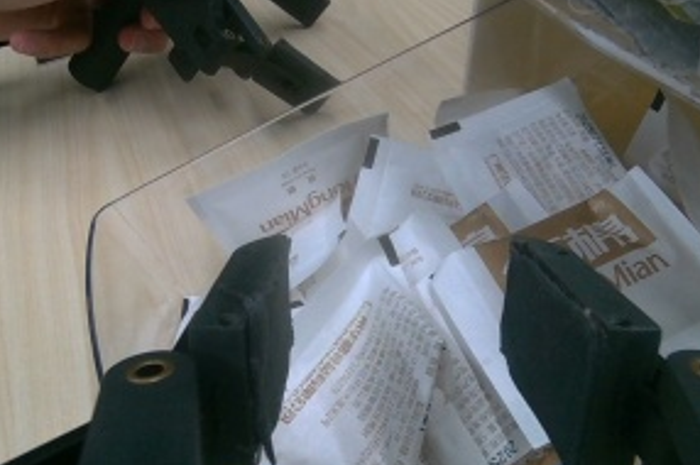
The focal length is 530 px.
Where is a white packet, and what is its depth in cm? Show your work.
Position in the image: (532, 140)
Endpoints: (452, 186), (596, 131)
Apparent size = sqrt((596 - 452)**2 + (186 - 131)**2) = 154 px
Physical size ~ 4.6 cm
Depth = focal length * physical size / apparent size = 530 * 4.6 / 154 = 15.8 cm
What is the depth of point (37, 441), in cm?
17.1
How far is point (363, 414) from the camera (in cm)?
11.7
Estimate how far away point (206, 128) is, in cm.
27.2
